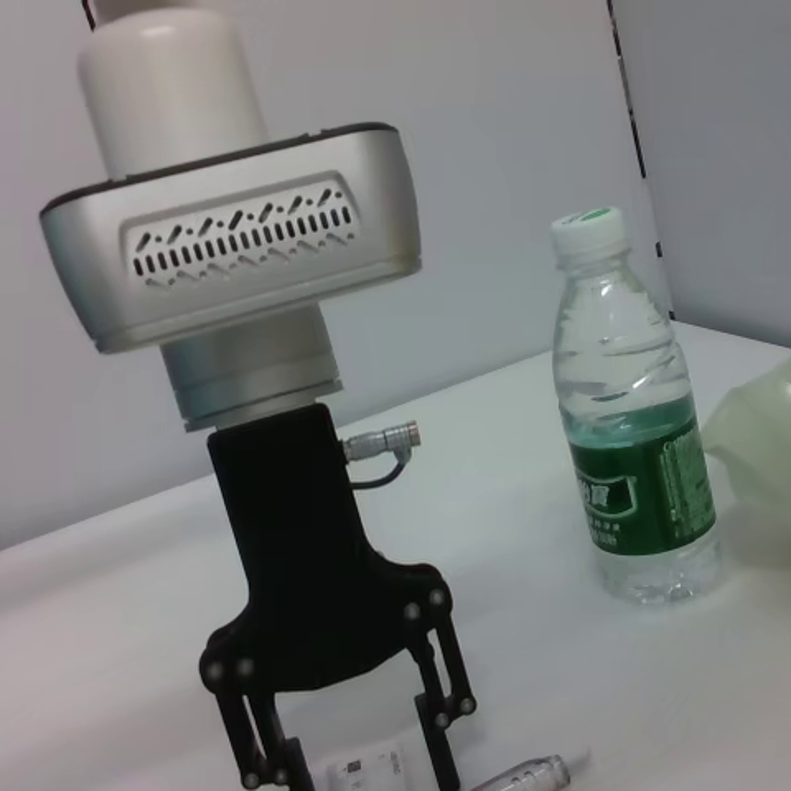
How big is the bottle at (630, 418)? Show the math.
Real size ≈ 17.7 cm
Opposite edges: (586, 213), (669, 600)
Apparent size = sqrt((669 - 586)^2 + (600 - 213)^2) = 396 px
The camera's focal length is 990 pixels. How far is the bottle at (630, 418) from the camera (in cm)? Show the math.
Distance = focal length * real size / apparent size = 990 * 17.7 / 396 = 44.2 cm
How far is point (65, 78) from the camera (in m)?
0.724
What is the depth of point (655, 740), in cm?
37.1
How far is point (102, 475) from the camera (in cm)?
80.1
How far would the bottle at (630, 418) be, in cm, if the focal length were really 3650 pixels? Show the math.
Distance = focal length * real size / apparent size = 3650 * 17.7 / 396 = 163.1 cm
